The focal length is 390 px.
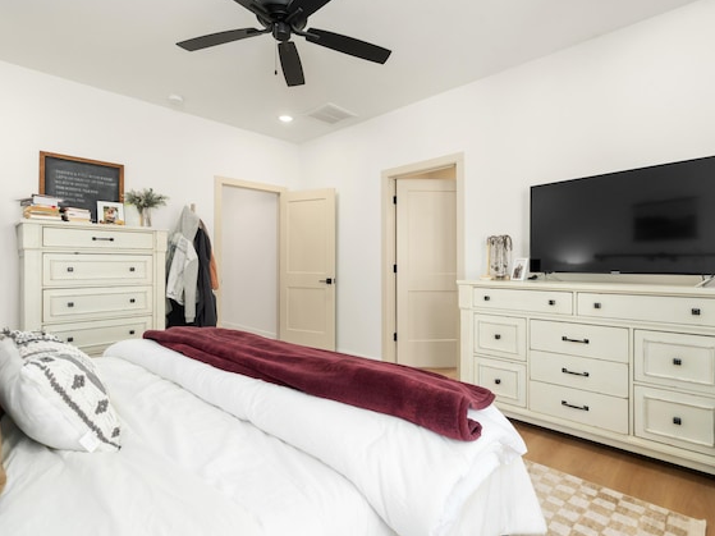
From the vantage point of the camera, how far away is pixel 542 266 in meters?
2.78

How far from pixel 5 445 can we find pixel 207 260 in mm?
3033

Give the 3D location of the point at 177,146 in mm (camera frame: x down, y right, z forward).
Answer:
(-1236, -1831, 4024)

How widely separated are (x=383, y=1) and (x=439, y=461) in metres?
2.50

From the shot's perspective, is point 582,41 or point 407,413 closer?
point 407,413

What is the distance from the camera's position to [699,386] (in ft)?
6.36

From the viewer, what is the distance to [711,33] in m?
2.24

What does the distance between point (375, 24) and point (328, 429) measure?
256 cm

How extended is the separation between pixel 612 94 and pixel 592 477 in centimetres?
241

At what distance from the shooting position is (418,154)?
3.81 meters

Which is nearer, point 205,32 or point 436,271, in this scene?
point 205,32

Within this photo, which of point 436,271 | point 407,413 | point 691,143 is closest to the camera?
point 407,413

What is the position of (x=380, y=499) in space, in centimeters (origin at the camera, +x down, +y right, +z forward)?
(51, 5, 86)

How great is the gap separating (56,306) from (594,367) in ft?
12.0

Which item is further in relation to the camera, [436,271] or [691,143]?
[436,271]

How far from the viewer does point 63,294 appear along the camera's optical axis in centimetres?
293

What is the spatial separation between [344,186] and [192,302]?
206cm

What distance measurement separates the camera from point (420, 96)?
3.66 m

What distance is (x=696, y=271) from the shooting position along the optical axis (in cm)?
210

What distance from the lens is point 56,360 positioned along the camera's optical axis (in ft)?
3.42

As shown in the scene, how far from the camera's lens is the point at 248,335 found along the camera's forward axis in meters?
1.97

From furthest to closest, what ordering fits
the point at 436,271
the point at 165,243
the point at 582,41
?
the point at 436,271 > the point at 165,243 > the point at 582,41

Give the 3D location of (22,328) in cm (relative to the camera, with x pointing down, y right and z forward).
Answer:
(45, -252, 301)
